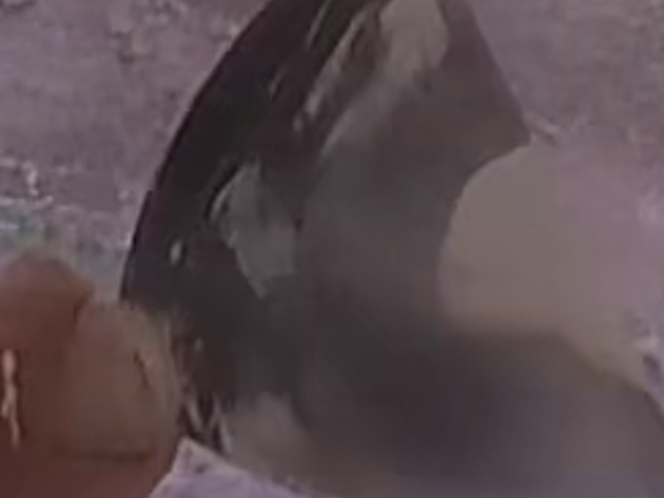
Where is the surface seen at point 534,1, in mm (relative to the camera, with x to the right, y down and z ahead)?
(359, -438, 2726)

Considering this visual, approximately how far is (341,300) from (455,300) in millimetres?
27

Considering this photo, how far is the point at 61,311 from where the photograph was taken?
340 millimetres

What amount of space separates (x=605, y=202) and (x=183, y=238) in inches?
90.02

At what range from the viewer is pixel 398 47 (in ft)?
1.141

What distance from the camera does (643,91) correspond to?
8.925 ft

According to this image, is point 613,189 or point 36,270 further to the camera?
point 613,189

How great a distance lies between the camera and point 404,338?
1.136 feet

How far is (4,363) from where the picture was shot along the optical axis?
313 mm

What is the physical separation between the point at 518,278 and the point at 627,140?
7.734 ft

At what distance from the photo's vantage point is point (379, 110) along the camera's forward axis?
0.348 metres

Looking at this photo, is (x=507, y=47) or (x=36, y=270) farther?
(x=507, y=47)

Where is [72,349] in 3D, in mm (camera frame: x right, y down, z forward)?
(-57, 22, 340)

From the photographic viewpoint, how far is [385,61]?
13.70 inches

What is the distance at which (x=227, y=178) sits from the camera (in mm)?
351

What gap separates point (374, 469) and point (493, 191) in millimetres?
68

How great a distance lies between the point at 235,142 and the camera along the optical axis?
1.152ft

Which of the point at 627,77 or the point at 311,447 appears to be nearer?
the point at 311,447

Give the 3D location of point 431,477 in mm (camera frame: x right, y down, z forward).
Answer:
(22, 50, 343)

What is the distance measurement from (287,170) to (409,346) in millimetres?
49
